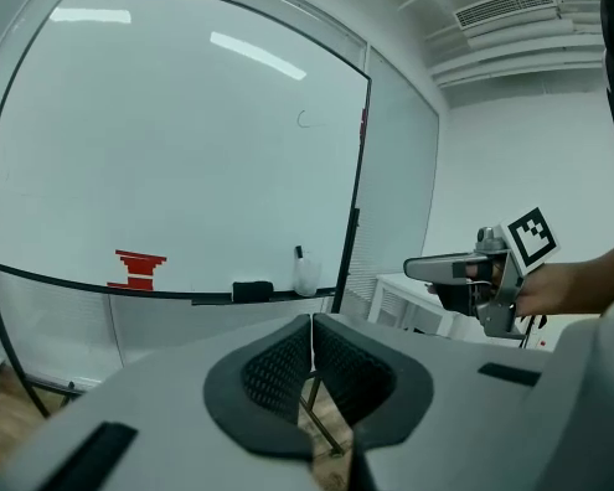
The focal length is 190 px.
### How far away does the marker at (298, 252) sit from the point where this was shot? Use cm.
59.5

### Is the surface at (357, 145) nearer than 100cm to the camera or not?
yes

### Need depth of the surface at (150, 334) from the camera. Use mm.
572

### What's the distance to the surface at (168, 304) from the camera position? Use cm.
57.6

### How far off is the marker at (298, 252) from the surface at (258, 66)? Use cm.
58.4

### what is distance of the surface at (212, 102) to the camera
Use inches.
14.5

